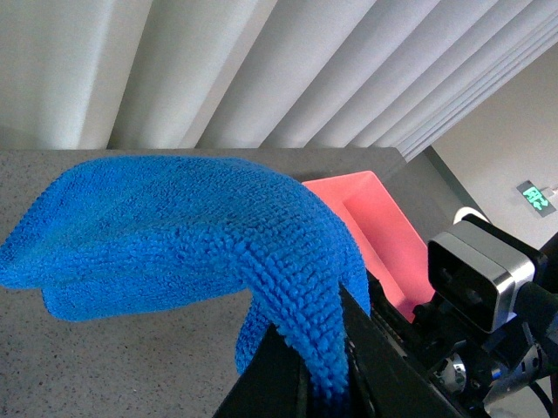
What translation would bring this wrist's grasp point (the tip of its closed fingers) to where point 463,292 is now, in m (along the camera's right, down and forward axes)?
(0.097, 0.023, 0.096)

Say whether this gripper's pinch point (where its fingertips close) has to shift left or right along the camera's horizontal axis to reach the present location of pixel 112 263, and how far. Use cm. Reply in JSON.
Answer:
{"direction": "left", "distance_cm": 5.3}

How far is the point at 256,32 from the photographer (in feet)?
1.57

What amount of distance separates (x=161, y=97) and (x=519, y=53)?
966mm

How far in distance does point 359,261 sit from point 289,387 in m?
0.05

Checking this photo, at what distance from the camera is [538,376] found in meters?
0.22

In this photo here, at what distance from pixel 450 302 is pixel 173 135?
1.623 feet

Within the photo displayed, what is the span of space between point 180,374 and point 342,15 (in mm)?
538

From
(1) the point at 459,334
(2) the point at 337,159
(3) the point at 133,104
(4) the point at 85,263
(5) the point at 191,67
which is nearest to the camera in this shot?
(4) the point at 85,263

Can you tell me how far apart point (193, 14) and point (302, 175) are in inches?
16.58

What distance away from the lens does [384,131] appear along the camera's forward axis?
1.00 meters

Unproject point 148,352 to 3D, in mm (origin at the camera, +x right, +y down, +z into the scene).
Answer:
(-149, 158, 395)

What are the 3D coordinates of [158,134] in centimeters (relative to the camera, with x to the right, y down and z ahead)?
(-19.8, -13.1, 57.0)

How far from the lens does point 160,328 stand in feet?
1.37

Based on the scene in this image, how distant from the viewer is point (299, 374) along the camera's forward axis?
6.2 cm

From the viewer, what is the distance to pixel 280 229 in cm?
7.9

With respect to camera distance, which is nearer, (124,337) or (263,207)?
(263,207)

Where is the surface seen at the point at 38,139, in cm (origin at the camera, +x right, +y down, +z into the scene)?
(-33.4, -10.4, 48.0)

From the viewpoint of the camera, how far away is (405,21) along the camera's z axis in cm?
60.0

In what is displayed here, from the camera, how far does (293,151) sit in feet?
2.67

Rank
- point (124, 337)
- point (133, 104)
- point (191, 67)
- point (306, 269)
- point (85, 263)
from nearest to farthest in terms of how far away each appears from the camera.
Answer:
point (306, 269), point (85, 263), point (124, 337), point (191, 67), point (133, 104)

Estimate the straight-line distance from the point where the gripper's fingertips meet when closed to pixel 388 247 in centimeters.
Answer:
66.0

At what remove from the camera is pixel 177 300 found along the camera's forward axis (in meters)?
0.15

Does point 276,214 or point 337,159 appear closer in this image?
point 276,214

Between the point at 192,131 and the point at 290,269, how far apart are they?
1.830 ft

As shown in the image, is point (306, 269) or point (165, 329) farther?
point (165, 329)

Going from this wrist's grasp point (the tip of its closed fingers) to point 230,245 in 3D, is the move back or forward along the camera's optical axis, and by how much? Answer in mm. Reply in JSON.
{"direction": "back", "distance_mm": 27}
